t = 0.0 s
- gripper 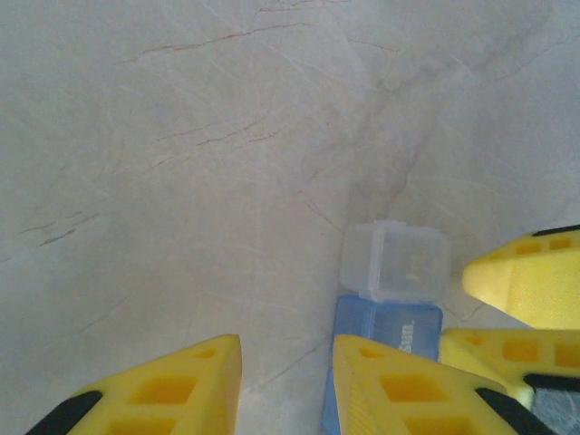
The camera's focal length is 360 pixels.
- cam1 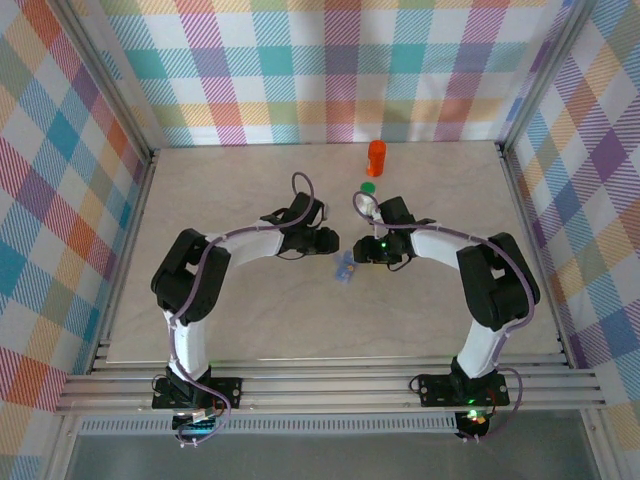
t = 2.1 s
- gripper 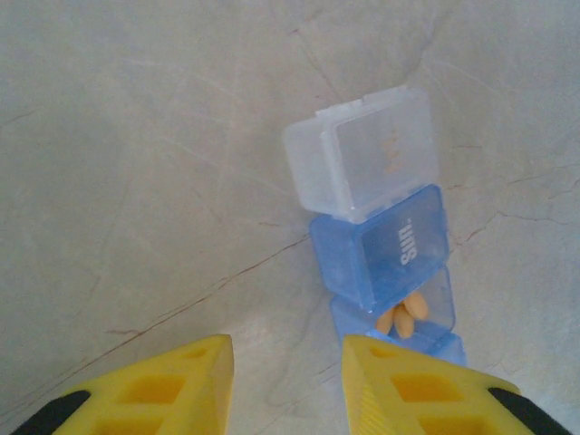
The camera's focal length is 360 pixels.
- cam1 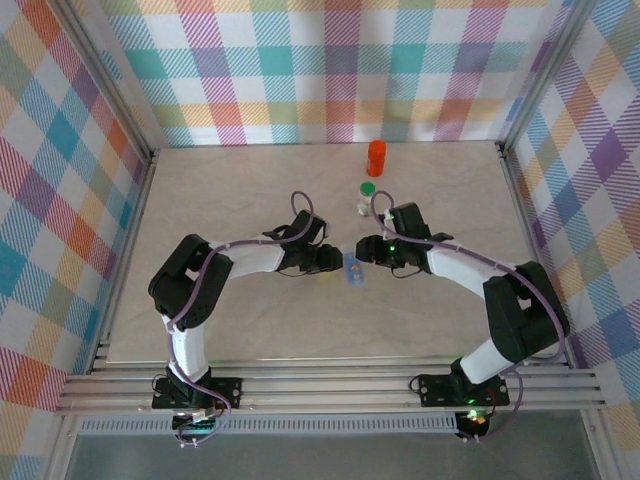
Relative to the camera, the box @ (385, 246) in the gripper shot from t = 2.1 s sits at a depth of 10.1 cm.
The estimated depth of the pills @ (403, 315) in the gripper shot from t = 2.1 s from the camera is 12.7 cm.
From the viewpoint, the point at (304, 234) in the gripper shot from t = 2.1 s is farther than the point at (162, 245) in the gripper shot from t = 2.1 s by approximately 2.3 cm.
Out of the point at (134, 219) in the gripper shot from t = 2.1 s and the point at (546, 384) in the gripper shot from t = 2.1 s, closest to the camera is the point at (134, 219) in the gripper shot from t = 2.1 s.
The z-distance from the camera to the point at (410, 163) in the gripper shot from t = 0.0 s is 16.3 cm.
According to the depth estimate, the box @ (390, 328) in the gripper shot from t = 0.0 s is 13.0 cm from the camera.
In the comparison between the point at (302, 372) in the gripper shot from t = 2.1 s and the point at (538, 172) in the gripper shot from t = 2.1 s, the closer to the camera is the point at (302, 372) in the gripper shot from t = 2.1 s.
